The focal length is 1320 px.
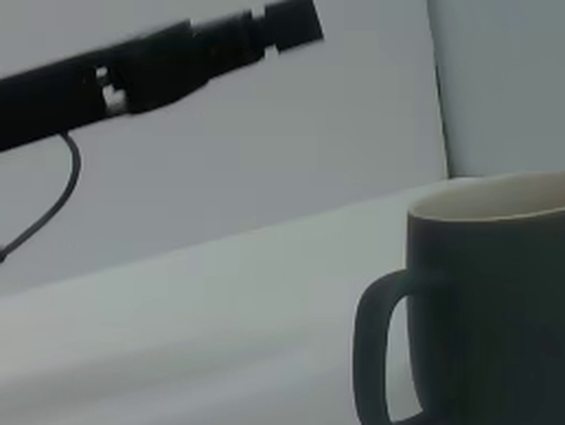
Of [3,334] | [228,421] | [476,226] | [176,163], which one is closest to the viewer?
[476,226]

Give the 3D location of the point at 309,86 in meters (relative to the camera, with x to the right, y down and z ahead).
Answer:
(0.020, -0.091, 0.950)

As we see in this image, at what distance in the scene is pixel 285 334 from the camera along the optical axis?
0.674 meters

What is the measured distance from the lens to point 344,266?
80.0 cm

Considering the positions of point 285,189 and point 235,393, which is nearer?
point 235,393

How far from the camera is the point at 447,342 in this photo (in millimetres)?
471

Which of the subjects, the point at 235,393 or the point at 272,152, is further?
the point at 272,152

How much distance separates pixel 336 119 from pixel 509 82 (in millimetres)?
128

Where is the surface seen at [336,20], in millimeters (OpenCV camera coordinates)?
(39, -139, 954)

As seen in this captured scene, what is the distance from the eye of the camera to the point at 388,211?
0.945m

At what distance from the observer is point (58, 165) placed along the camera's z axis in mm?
869

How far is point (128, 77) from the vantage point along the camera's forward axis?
50.0 cm

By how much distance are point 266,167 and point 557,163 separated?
0.670 feet

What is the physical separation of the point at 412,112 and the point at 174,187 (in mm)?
201

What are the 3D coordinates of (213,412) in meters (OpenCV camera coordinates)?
(-0.029, 0.085, 0.572)

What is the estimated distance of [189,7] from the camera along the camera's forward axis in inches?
35.32

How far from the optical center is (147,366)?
656mm

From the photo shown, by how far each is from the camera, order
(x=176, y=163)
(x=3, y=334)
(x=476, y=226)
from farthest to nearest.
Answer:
(x=176, y=163) > (x=3, y=334) > (x=476, y=226)

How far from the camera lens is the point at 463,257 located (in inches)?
18.21

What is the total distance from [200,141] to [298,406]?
0.380 meters

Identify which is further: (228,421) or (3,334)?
(3,334)

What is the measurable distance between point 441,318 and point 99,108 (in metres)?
0.150

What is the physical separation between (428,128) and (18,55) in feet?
1.057
